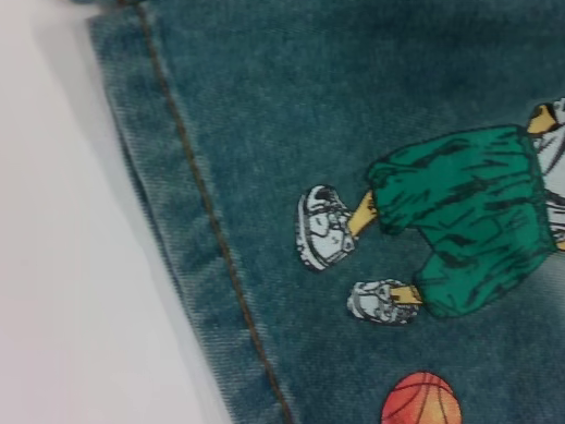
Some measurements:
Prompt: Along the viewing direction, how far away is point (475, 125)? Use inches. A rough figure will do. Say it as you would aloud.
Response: nine inches

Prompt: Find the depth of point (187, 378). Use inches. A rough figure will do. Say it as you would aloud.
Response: eight inches

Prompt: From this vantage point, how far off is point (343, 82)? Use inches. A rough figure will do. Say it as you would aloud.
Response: eight inches

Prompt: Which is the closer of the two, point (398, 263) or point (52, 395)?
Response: point (52, 395)

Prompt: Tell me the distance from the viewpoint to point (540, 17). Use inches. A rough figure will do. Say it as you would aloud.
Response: nine inches

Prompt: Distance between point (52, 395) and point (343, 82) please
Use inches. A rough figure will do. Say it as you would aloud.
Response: five inches

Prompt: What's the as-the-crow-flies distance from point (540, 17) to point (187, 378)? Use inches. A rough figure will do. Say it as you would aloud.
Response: six inches

